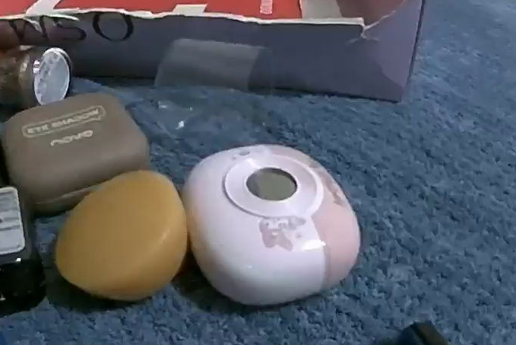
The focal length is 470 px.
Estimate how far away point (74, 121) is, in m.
0.160
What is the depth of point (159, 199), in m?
0.117
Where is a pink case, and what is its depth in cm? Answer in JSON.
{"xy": [271, 223], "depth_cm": 11.5}
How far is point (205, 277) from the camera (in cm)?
13.1
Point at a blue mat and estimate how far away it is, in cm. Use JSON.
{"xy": [503, 238], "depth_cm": 13.9}
